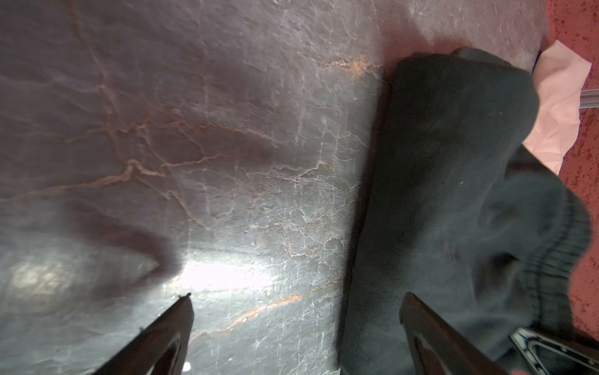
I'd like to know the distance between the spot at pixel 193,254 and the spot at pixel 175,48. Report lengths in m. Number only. 0.094
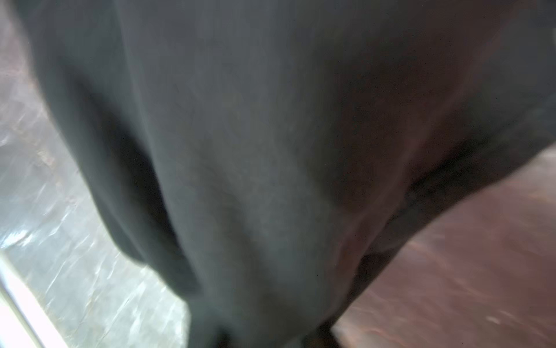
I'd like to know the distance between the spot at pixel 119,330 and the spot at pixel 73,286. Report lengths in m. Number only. 0.045
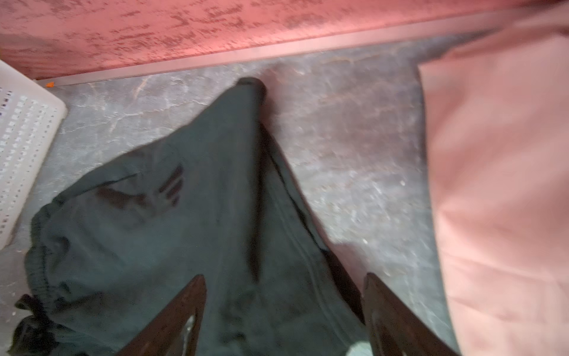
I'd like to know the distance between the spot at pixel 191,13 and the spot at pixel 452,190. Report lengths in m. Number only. 0.336
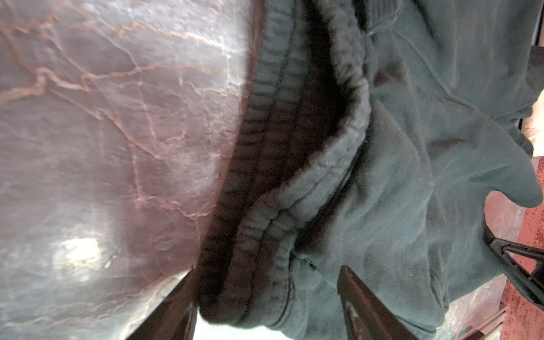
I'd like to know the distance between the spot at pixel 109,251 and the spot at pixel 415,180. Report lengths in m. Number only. 0.176
